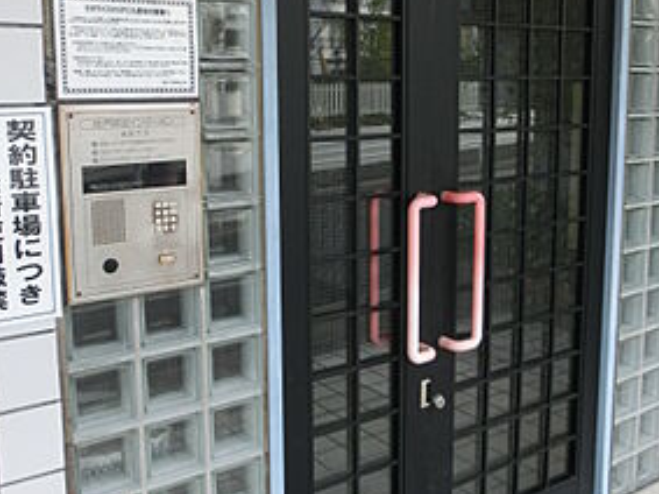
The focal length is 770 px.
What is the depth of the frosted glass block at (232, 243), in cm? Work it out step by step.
Endpoints: (232, 207), (232, 266)
True span ≈ 13.9 cm
Span in the image = 266 − 207 = 59 px
Distance = focal length × true span / span in the image = 770 × 13.9 / 59 = 181.4 cm
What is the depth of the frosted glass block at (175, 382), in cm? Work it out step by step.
Endpoints: (171, 354), (171, 408)
True span ≈ 12.3 cm
Span in the image = 408 − 354 = 54 px
Distance = focal length × true span / span in the image = 770 × 12.3 / 54 = 175.4 cm
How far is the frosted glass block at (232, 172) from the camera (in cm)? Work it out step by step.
Endpoints: (229, 142), (229, 194)
True span ≈ 12.1 cm
Span in the image = 194 − 142 = 52 px
Distance = focal length × true span / span in the image = 770 × 12.1 / 52 = 179.2 cm
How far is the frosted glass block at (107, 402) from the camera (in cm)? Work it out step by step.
Endpoints: (103, 367), (103, 429)
True span ≈ 13.5 cm
Span in the image = 429 − 367 = 62 px
Distance = focal length × true span / span in the image = 770 × 13.5 / 62 = 167.7 cm
